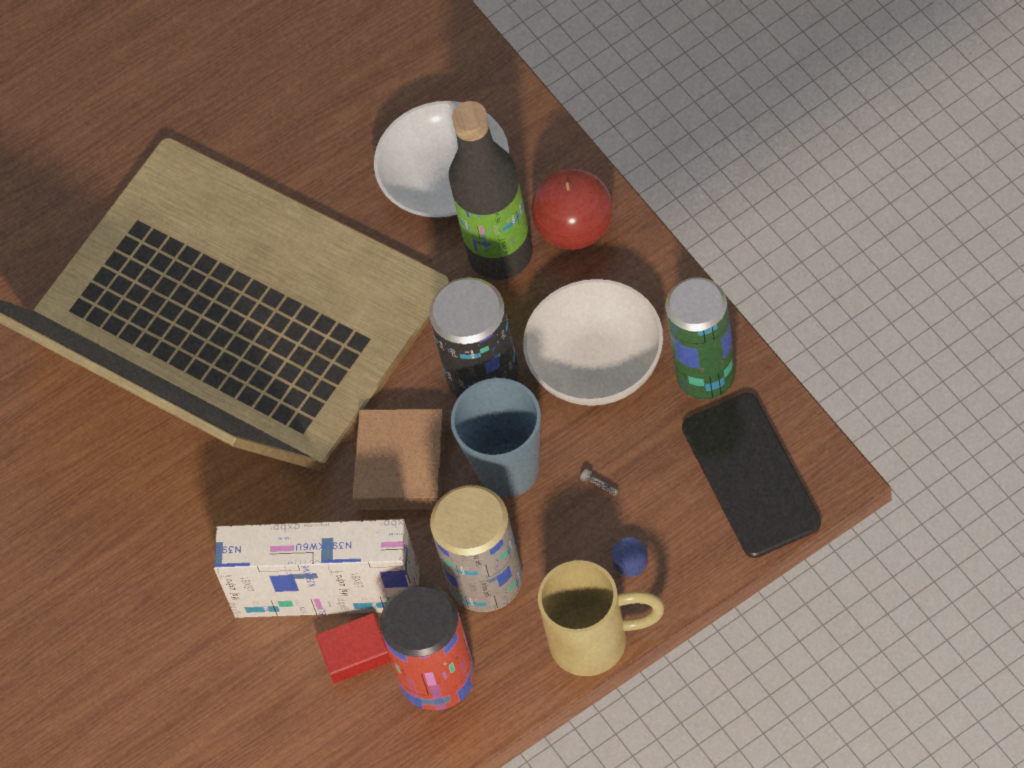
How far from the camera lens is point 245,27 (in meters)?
3.43

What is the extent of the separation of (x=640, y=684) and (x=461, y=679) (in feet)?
3.30

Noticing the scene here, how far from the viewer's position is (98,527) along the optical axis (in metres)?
3.19

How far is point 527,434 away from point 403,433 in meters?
0.11

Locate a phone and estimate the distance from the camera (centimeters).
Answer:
(751, 475), 313.3 centimeters

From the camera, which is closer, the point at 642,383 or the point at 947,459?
the point at 642,383

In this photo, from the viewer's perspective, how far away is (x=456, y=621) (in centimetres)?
297.5

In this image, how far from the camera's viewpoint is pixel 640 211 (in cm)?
328.4

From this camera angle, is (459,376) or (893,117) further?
(893,117)

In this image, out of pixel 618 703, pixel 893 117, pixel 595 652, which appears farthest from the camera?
pixel 893 117

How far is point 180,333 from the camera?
128.45 inches

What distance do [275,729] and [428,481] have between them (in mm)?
258

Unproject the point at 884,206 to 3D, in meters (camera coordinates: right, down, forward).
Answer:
(0.446, -0.213, 4.282)

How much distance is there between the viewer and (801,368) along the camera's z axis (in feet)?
13.75

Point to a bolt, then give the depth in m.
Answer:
(601, 484), 3.146 m

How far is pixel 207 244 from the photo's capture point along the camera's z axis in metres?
3.31

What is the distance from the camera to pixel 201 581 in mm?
3154

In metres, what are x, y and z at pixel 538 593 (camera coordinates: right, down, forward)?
(0.022, 0.176, 3.011)

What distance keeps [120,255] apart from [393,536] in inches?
17.74
